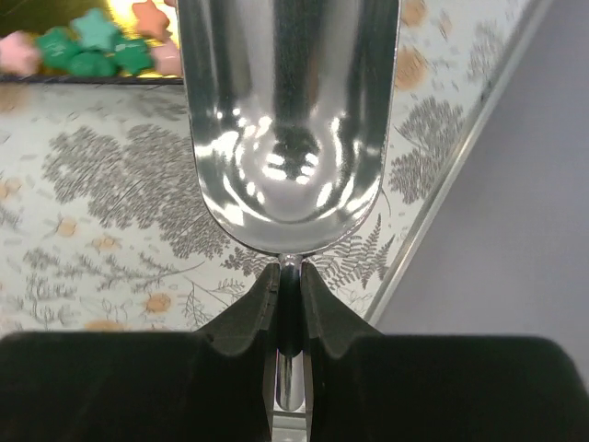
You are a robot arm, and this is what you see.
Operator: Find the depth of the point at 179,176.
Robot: Estimated at 26.9 cm.
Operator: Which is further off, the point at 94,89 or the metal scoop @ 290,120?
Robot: The point at 94,89, it's more distant.
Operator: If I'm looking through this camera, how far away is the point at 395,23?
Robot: The point at 395,23 sits about 11.2 cm away.
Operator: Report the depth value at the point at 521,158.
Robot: The depth is 29.7 cm.
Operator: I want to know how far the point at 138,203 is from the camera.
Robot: 27.0 cm from the camera.
